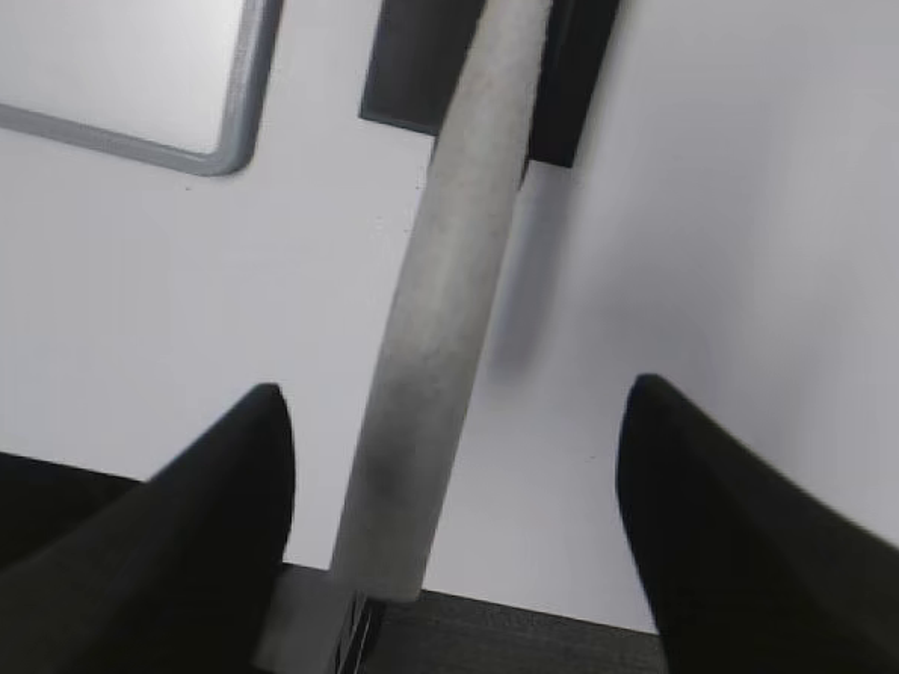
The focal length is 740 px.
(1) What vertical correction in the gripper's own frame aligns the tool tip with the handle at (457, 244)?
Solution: You'd move 2.7 centimetres up.
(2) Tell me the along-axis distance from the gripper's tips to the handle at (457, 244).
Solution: 1.7 centimetres or so.
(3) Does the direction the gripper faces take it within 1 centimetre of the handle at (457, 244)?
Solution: No.
